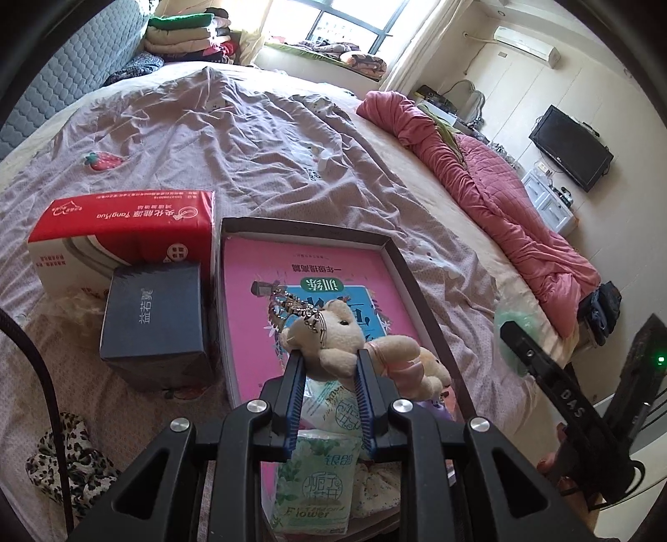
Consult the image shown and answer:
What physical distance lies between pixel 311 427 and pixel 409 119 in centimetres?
107.5

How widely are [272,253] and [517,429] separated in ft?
1.533

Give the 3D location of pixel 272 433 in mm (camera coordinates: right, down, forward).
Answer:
(-18, 44, 69)

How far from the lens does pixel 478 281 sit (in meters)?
0.417

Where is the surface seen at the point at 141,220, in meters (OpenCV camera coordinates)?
(-0.140, -0.052, 0.146)

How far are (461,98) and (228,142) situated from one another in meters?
3.596

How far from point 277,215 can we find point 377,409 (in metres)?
0.278

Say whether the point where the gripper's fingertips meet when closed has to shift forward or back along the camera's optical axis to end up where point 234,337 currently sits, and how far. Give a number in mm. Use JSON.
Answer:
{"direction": "forward", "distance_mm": 74}

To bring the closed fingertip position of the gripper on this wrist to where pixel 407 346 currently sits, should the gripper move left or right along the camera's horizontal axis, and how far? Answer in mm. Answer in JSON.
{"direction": "right", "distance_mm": 41}

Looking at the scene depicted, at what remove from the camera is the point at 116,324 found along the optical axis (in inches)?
4.74

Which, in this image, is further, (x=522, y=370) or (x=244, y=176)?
(x=244, y=176)

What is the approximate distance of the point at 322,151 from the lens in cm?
49.2

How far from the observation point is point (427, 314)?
289mm

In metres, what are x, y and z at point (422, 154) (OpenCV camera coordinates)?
(0.351, -0.528, 0.842)

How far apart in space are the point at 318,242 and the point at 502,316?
0.221m

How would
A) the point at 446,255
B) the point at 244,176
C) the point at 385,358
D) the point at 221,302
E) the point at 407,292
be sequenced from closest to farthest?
1. the point at 385,358
2. the point at 221,302
3. the point at 407,292
4. the point at 244,176
5. the point at 446,255

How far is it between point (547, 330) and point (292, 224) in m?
0.703

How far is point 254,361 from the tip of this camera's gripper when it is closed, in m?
0.097

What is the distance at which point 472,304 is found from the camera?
0.388m

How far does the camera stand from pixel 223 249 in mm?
242

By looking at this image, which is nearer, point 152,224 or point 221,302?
point 152,224

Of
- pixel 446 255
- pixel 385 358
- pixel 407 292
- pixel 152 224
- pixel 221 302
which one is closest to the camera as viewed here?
pixel 385 358

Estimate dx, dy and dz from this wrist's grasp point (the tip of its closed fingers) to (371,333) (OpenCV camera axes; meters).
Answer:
(0.043, 0.010, 0.136)

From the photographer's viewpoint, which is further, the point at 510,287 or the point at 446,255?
the point at 510,287

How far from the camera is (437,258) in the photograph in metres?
0.423

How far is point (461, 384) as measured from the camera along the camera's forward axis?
240mm

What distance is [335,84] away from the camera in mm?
2177
